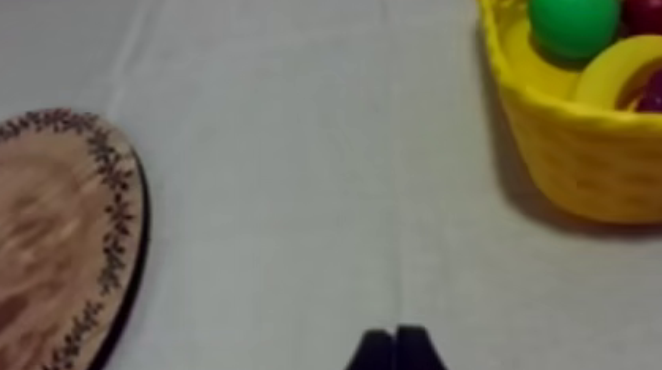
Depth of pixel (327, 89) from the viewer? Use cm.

42.5cm, roughly.

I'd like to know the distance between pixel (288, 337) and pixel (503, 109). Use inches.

Roughly 7.7in.

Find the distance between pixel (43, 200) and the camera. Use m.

Approximately 0.427m.

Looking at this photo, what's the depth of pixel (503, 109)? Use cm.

Approximately 38.0cm.

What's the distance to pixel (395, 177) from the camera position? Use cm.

36.7cm from the camera.

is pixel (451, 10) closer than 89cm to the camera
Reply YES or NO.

YES

